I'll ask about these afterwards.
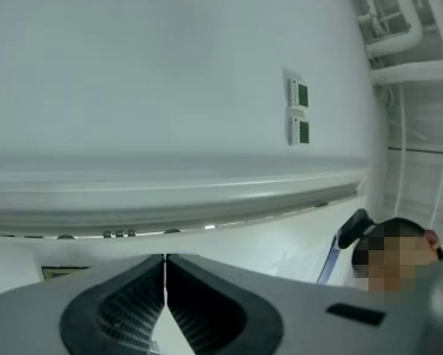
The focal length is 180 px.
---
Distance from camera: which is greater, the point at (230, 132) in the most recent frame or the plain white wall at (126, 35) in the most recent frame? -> point at (230, 132) in the most recent frame
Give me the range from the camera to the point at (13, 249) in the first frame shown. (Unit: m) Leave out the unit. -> 0.19
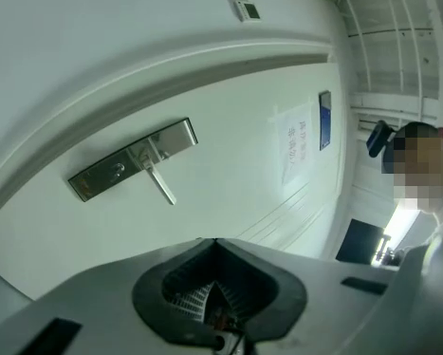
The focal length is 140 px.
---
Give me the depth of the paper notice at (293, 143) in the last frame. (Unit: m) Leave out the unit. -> 0.43
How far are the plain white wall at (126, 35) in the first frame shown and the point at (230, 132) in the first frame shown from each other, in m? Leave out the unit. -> 0.32
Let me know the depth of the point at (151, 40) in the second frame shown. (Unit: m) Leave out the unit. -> 0.21
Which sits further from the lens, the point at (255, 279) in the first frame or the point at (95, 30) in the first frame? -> point at (95, 30) in the first frame
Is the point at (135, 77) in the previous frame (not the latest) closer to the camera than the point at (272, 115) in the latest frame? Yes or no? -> yes
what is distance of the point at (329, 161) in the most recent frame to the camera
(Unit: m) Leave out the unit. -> 0.59
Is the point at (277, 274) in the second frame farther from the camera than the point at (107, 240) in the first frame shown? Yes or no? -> no
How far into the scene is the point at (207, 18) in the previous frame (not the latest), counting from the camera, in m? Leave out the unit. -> 0.36
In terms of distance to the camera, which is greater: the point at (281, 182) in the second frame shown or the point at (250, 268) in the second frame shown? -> point at (281, 182) in the second frame shown
